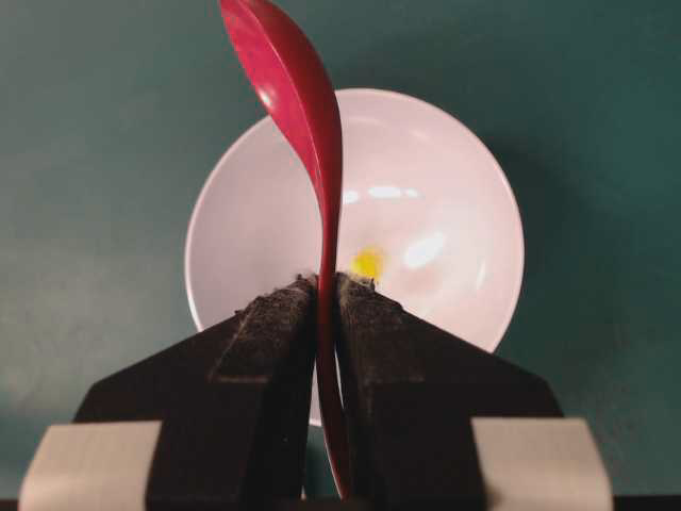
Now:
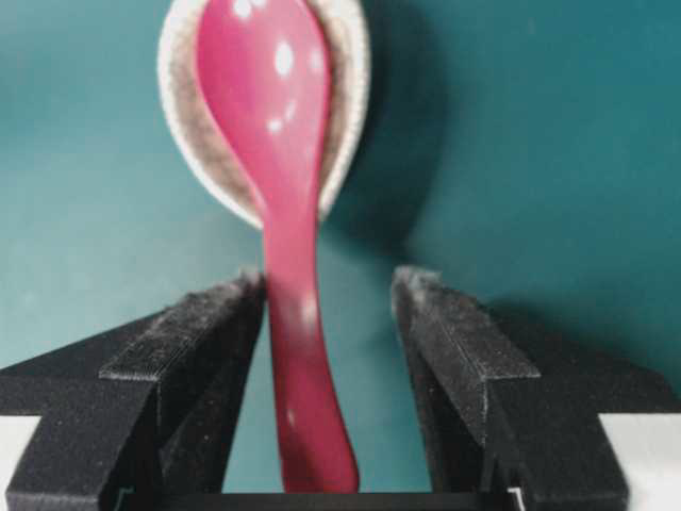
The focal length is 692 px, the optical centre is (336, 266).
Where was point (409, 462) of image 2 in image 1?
out of view
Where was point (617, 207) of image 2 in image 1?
out of view
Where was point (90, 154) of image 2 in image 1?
out of view
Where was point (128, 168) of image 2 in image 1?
out of view
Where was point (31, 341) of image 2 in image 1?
out of view
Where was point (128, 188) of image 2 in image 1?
out of view
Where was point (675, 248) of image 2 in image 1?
out of view
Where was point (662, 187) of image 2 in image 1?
out of view
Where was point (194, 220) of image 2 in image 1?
out of view
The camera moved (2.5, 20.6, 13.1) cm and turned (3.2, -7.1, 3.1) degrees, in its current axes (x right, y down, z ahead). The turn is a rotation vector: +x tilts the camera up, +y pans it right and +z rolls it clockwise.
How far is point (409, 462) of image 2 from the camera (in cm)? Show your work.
Match in image 1: out of view, so can't triangulate
Depth ≈ 18.3 cm
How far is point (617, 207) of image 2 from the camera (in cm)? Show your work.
Match in image 1: out of view, so can't triangulate
Depth ≈ 18.0 cm
